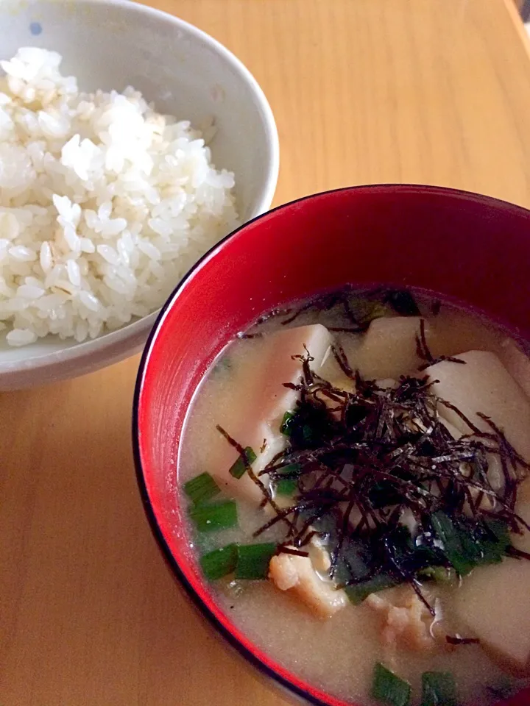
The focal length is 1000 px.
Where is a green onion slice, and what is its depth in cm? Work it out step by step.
Position in the image: (215, 516)
Edges: (191, 518), (236, 513)
Size in pixels = √((236 − 191)² + (518 − 513)²) = 45 px
Actual size ≈ 1.0 cm
Depth = focal length × actual size / size in pixels = 1000 × 1.0 / 45 = 22.2 cm
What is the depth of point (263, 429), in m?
0.239
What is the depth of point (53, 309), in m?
0.261
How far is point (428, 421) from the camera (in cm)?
24.0
